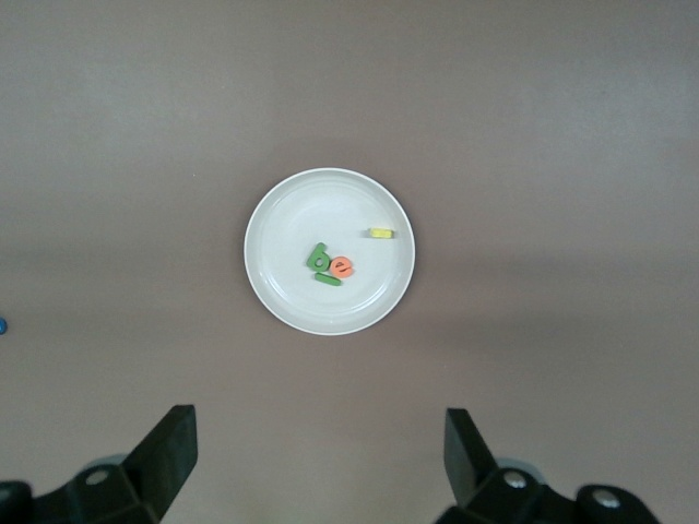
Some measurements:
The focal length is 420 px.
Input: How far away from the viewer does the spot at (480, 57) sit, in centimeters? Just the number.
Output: 46.6
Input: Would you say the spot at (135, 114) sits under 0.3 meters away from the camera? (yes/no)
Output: No.
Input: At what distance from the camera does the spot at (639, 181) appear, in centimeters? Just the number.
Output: 49.5
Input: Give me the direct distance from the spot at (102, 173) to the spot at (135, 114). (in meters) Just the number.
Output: 0.081
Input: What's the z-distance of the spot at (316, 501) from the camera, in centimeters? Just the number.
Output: 58.7
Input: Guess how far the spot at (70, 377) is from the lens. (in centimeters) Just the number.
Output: 54.8
